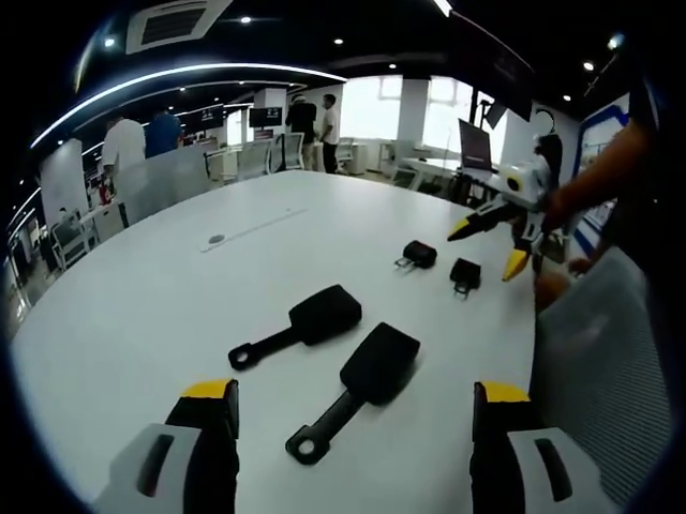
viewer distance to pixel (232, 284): 31.2 cm
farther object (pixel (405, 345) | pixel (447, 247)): pixel (447, 247)
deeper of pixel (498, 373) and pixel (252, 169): pixel (252, 169)
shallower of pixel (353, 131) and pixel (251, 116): pixel (251, 116)
